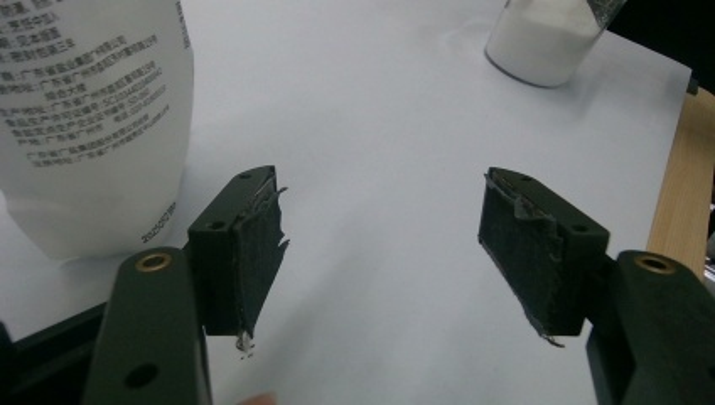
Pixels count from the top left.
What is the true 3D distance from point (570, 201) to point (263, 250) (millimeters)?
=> 204 millimeters.
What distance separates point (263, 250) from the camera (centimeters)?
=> 9.0 centimeters.
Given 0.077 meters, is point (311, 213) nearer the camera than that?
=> No.
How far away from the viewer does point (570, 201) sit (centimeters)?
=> 22.3 centimeters.
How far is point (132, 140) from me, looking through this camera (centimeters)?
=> 11.3 centimeters.
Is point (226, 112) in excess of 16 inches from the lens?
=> No.
